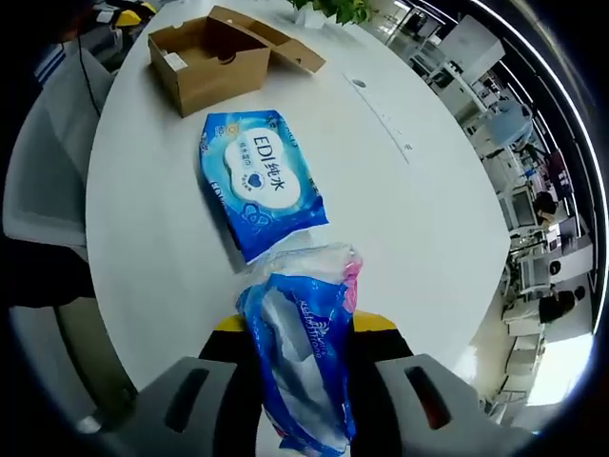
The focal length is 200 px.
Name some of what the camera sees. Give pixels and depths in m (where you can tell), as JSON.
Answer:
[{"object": "soft blue-and-white plastic packet", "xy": [309, 286], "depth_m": 0.084}, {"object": "box", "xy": [214, 62]}, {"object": "wipes pack", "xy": [259, 181], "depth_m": 0.206}]

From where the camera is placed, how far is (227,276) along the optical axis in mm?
204

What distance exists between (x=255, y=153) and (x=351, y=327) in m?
0.199

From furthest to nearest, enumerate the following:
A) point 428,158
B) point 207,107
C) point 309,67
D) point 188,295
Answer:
point 428,158
point 309,67
point 207,107
point 188,295

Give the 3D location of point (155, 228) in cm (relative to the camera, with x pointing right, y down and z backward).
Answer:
(-17.6, 0.4, -18.9)

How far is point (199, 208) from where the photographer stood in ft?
0.702

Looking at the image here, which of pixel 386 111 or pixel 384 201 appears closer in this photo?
pixel 384 201

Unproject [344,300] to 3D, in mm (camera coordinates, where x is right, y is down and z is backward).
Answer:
(18, 35, -87)

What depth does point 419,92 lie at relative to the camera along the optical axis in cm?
55.3

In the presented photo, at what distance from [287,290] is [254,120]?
0.227m

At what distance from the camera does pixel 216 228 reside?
214mm

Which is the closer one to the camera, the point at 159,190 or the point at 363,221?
the point at 159,190

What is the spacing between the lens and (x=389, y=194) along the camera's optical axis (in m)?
0.312

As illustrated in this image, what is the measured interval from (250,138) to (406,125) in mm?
404

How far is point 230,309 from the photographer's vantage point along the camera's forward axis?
0.194 meters

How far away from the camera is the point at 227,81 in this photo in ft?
0.766

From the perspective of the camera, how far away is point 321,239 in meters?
0.251

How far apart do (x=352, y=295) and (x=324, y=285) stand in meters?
0.017
